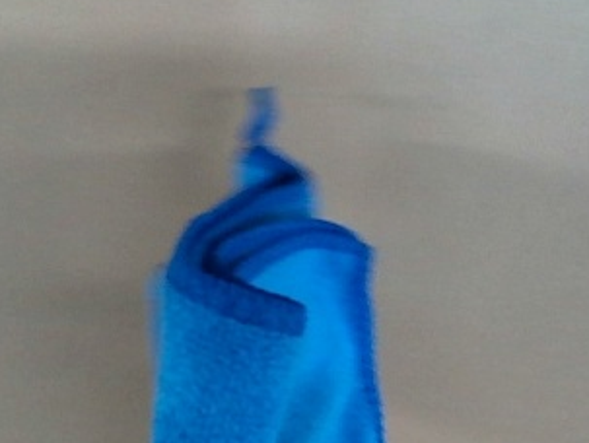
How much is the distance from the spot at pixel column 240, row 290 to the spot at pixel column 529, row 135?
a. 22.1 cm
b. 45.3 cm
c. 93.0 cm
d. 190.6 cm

a. 22.1 cm

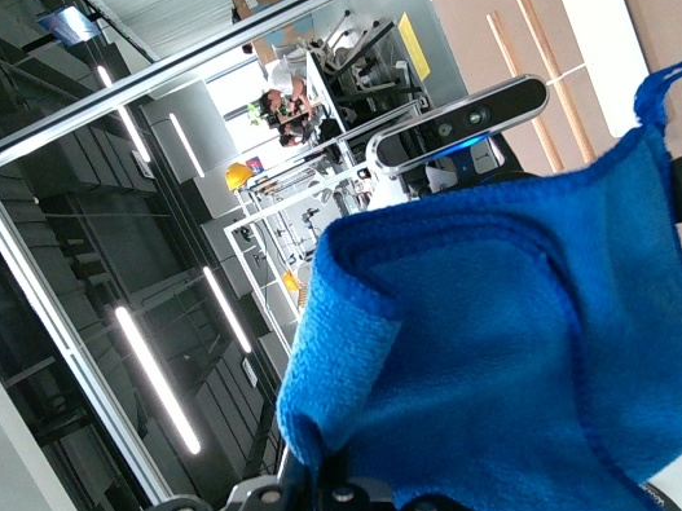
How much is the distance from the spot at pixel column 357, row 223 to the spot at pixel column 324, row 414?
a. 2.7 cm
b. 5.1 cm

b. 5.1 cm

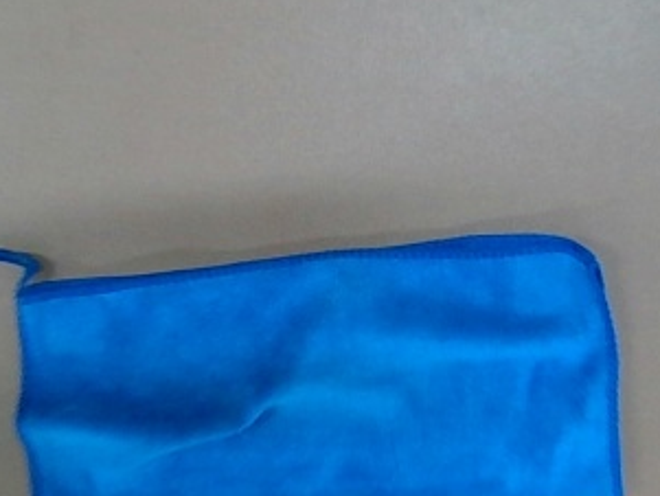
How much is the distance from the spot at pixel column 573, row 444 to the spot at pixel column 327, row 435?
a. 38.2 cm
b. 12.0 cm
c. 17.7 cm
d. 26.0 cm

b. 12.0 cm

